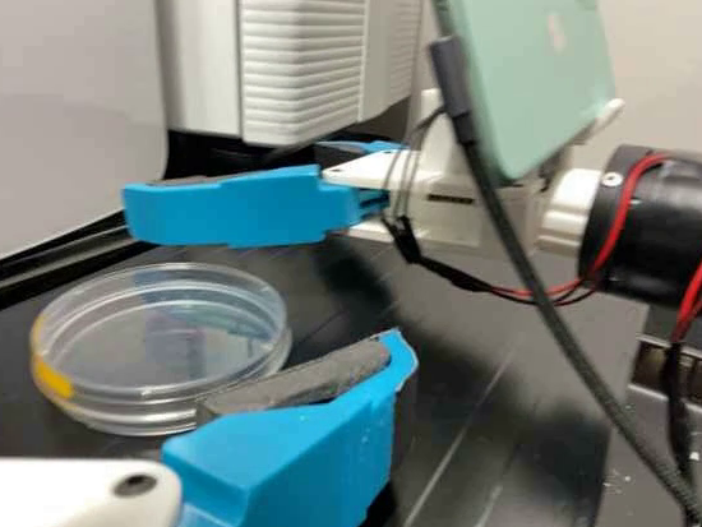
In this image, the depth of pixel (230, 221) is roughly twenty-five centimetres.
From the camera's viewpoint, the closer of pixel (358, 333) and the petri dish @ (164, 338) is the petri dish @ (164, 338).
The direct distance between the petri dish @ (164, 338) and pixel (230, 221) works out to seven centimetres.
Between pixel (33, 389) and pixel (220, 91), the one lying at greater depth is pixel (220, 91).
